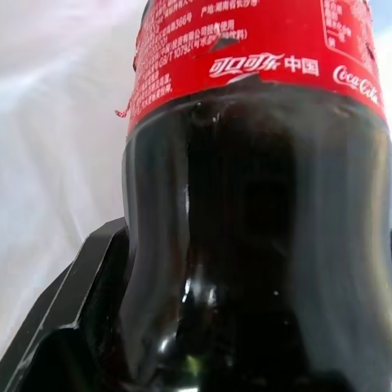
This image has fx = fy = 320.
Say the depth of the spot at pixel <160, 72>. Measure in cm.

around 6.5 centimeters

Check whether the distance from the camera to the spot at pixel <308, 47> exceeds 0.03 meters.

yes

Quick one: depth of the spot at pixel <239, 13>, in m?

around 0.061 meters

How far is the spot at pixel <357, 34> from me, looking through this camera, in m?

around 0.065 meters

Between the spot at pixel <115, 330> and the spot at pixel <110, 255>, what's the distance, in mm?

around 16 millimeters

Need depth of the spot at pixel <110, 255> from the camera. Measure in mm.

around 68 millimeters

